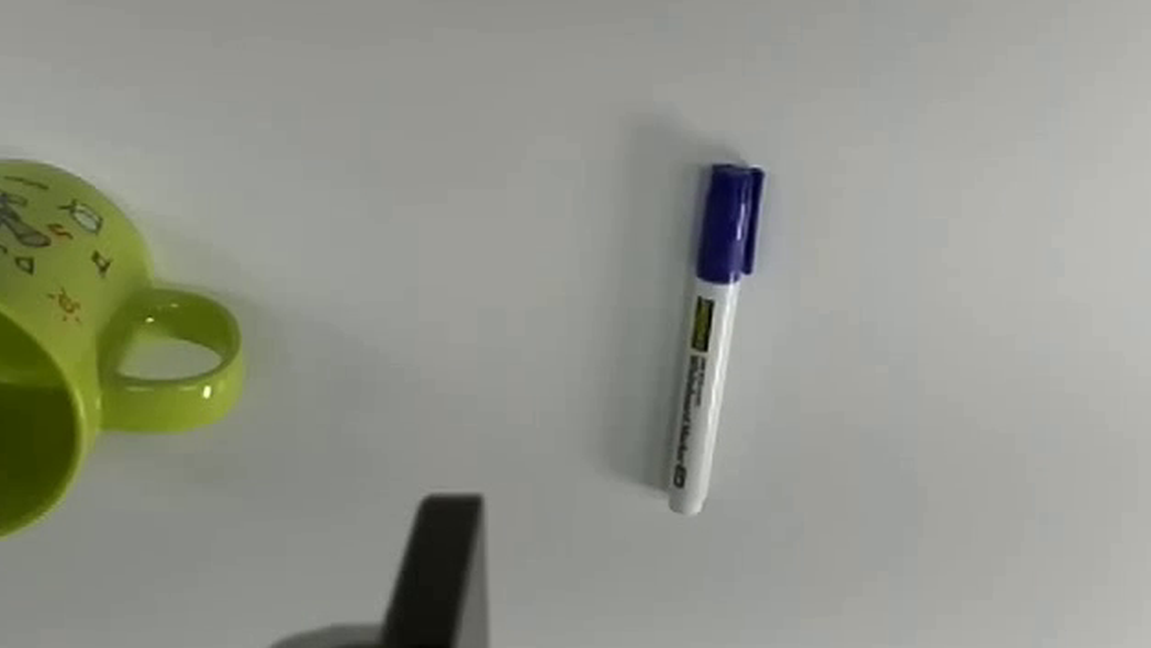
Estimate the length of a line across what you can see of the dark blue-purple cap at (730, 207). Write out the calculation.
Actual span ≈ 3.9 cm
Edges: (722, 281), (735, 164)
Span in pixels = √((735 − 722)² + (281 − 164)²) = 118 px
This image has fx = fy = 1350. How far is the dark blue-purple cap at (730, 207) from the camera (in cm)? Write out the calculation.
Depth = focal length × actual span ÷ span in pixels = 1350 × 3.9 ÷ 118 = 44.6 cm
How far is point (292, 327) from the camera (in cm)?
46.5
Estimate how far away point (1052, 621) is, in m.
0.548
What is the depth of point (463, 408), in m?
0.484
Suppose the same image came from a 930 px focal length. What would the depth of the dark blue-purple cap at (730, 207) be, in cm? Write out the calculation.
Depth = focal length × actual span ÷ span in pixels = 930 × 3.9 ÷ 118 = 30.7 cm
